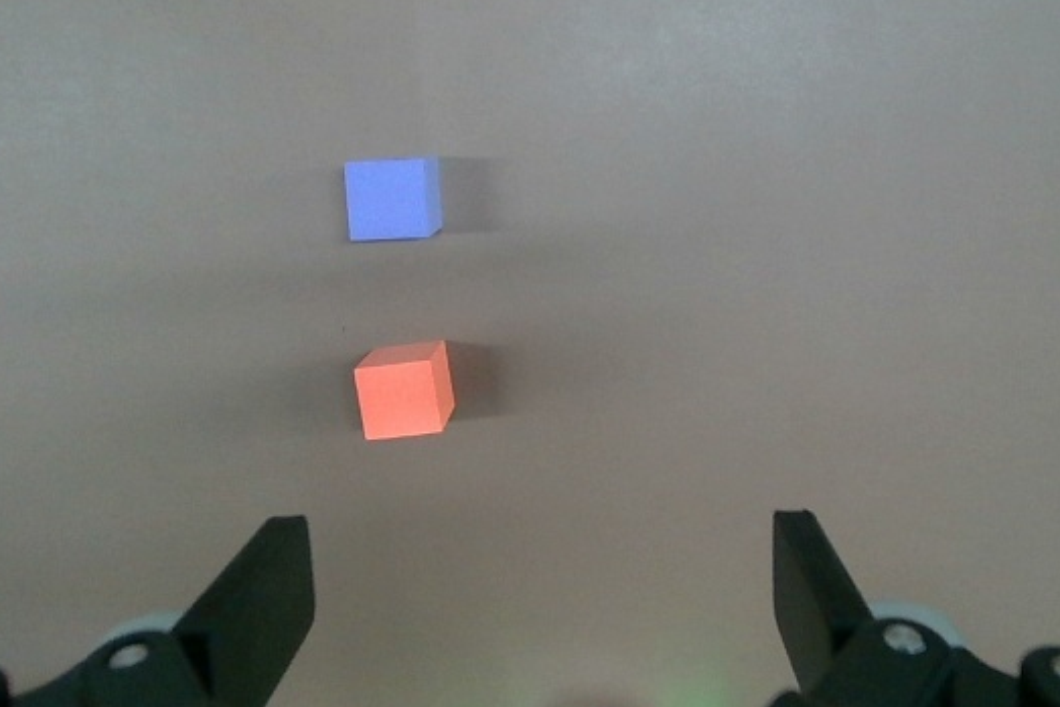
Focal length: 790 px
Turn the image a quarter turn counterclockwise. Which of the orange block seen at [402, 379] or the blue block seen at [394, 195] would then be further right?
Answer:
The orange block.
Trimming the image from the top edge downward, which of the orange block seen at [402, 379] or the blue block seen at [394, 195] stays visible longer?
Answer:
The orange block.
